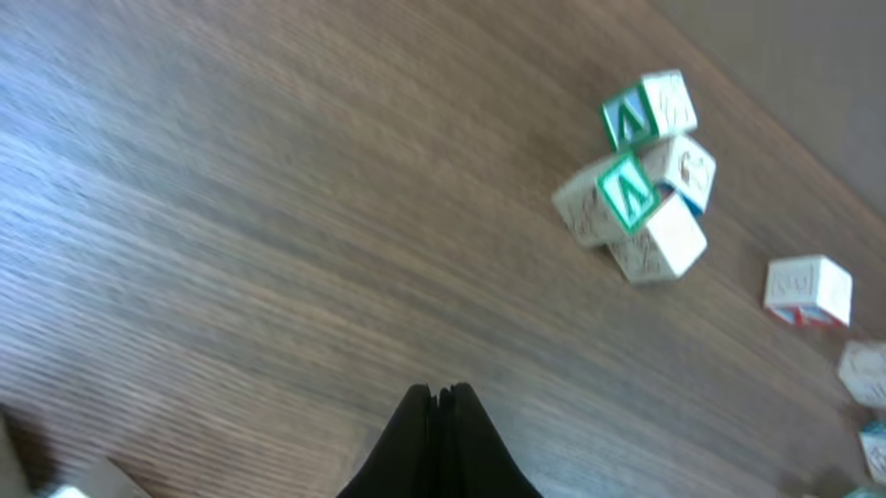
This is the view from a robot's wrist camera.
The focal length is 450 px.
If y grows downward from the top of the photo, does the pale cube at (656,255) have a smaller y than the teal-printed cube at (647,112)?
no
Poking the teal-printed cube at (647,112) so it moves toward the image's vertical centre line: right or left side?
right
Rejecting the object shown lower in the frame, which of the teal-printed cube at (647,112) or the pale cube at (656,255) would be chosen?
the teal-printed cube
